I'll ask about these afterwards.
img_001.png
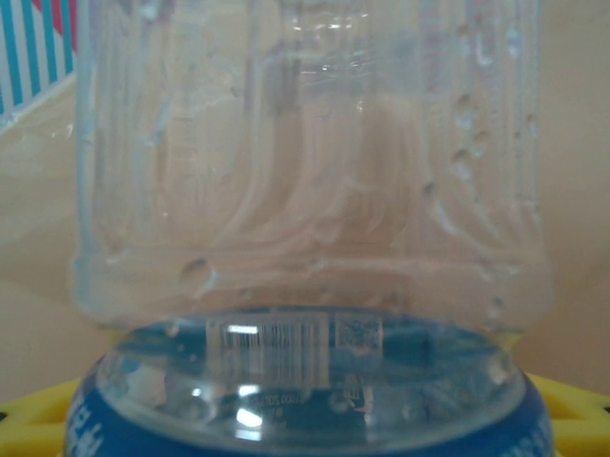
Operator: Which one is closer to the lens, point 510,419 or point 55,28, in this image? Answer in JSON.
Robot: {"result": "point 510,419"}
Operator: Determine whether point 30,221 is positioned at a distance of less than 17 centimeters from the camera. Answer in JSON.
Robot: {"result": true}
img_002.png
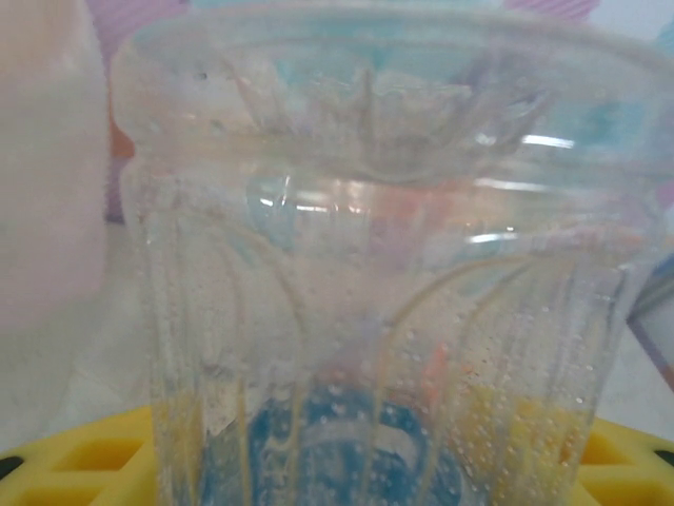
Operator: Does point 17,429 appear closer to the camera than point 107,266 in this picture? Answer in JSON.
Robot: {"result": true}
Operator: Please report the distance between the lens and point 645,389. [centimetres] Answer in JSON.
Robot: {"result_cm": 64.8}
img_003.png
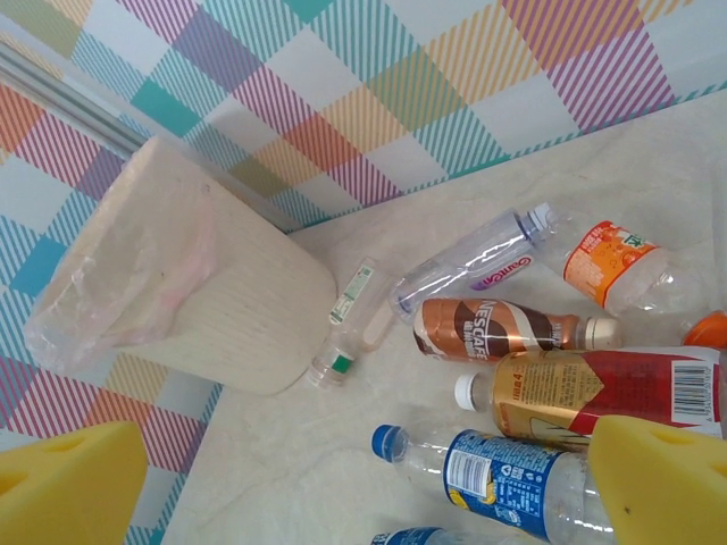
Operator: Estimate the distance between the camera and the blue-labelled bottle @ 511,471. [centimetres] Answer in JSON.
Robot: {"result_cm": 28.9}
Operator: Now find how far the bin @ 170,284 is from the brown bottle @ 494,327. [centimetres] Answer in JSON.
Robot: {"result_cm": 32.0}
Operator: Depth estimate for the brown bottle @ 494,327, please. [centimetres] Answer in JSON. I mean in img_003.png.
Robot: {"result_cm": 36.1}
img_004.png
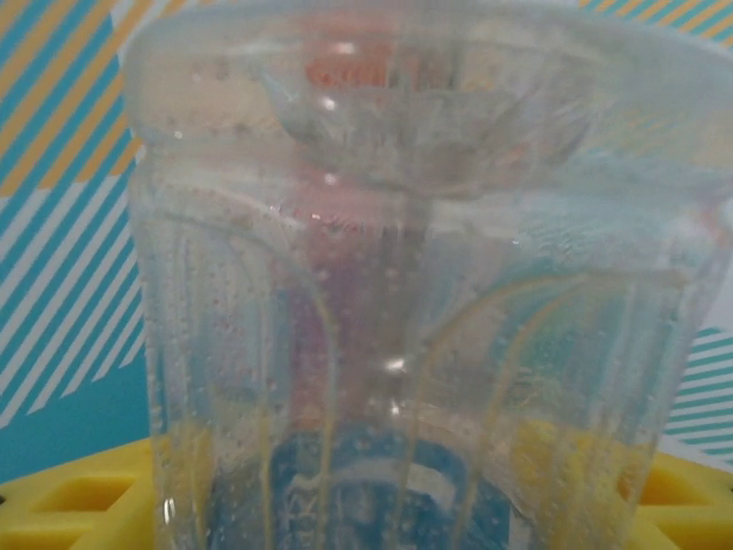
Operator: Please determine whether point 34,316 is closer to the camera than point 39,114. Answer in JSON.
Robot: {"result": false}
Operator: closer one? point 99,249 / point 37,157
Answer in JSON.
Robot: {"result": "point 37,157"}
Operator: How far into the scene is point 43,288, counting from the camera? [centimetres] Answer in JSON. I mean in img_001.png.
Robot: {"result_cm": 13.3}
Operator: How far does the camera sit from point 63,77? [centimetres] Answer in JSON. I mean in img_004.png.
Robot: {"result_cm": 14.2}
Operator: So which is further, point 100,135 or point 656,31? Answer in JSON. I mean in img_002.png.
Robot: {"result": "point 656,31"}
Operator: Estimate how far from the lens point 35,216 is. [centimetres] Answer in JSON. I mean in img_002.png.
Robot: {"result_cm": 16.3}
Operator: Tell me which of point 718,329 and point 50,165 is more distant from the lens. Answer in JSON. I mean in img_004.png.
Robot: {"result": "point 718,329"}
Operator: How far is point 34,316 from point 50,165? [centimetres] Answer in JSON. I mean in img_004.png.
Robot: {"result_cm": 5.6}
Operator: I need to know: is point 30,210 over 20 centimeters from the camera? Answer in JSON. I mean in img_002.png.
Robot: {"result": false}
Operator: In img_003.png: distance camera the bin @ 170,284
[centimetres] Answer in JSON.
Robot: {"result_cm": 45.8}
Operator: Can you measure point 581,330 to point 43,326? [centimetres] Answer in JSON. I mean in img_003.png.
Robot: {"result_cm": 49.1}
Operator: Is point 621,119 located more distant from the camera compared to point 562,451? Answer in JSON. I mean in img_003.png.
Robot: {"result": true}
